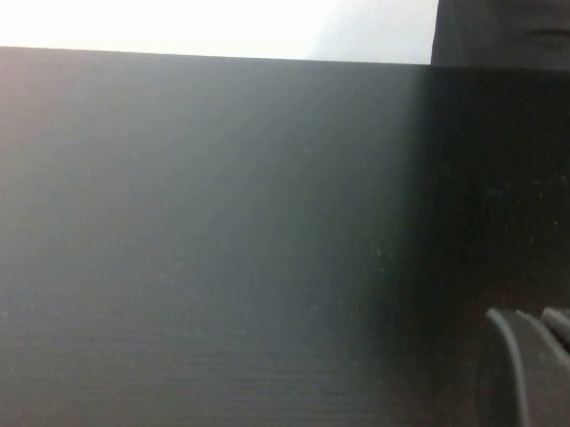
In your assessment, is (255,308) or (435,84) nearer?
(255,308)

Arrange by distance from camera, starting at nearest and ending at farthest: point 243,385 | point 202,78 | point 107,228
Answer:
point 243,385, point 107,228, point 202,78

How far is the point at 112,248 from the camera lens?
1.298 feet

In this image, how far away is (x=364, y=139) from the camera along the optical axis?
461 mm

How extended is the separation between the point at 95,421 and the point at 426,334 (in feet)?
0.555

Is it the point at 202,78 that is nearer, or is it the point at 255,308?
the point at 255,308

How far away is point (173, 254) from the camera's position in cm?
38.7

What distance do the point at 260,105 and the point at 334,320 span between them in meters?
0.231

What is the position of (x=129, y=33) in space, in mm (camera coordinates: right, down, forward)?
(-178, -206, 727)

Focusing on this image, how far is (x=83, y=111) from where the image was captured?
521 millimetres

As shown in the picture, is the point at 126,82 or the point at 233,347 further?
the point at 126,82

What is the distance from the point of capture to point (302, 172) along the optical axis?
1.438ft

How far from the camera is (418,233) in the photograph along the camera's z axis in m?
0.382

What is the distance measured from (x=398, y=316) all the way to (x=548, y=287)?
0.084 metres

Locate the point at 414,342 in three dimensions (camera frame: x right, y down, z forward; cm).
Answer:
(6.6, 6.6, 32.0)

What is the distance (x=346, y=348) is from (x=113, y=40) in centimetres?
53.8

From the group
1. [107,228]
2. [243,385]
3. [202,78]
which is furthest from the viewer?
[202,78]

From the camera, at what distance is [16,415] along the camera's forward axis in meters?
0.307

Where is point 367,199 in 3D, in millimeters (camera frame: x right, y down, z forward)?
(54, -9, 410)

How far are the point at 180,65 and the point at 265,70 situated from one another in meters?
0.080

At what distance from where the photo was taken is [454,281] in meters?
0.350

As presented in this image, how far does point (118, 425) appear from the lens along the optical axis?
0.979 ft

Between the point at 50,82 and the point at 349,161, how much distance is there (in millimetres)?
288
